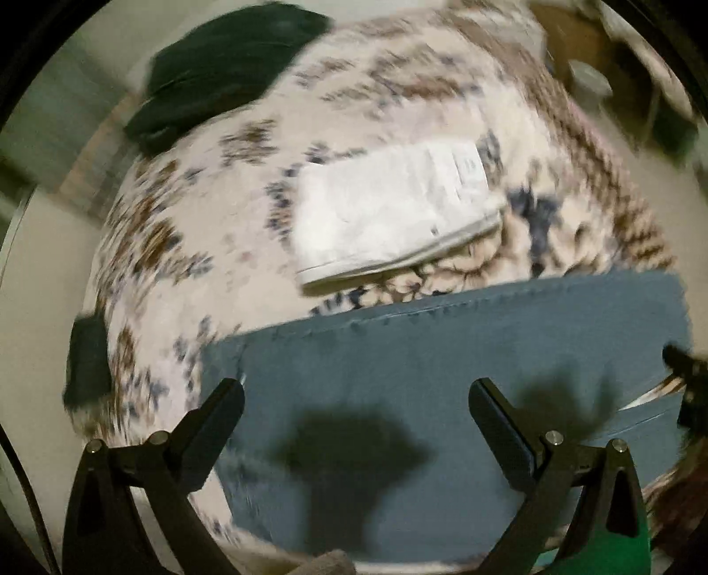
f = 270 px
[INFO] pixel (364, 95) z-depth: 50.7cm.
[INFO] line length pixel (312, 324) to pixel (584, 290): 38.0cm.
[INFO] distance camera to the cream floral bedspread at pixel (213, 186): 54.0cm.
